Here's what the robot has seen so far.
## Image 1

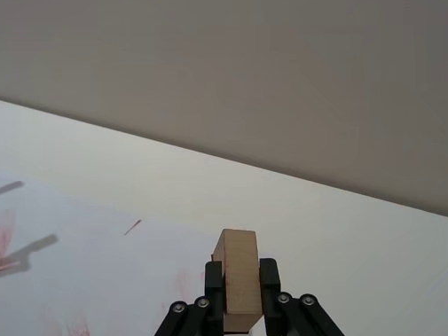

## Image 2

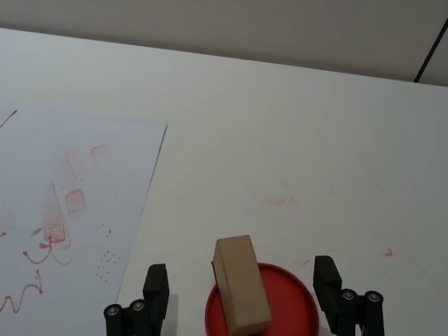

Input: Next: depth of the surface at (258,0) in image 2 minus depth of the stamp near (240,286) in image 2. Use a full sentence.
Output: The front-to-back separation from the stamp near (240,286) in image 2 back to the surface at (258,0) in image 2 is 137 mm.
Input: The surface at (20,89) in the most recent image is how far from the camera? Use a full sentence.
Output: Looking through the camera, the surface at (20,89) in the most recent image is about 314 mm away.
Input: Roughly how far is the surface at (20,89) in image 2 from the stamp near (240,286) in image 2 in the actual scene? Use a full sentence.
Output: The real-world distance between the surface at (20,89) in image 2 and the stamp near (240,286) in image 2 is approximately 263 mm.
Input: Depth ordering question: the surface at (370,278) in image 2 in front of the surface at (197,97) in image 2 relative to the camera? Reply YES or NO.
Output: YES
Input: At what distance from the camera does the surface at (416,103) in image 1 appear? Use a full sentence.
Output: Seen from the camera, the surface at (416,103) in image 1 lies at a depth of 299 mm.
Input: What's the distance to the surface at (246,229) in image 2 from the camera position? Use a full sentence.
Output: The distance between the lens and the surface at (246,229) in image 2 is 247 mm.
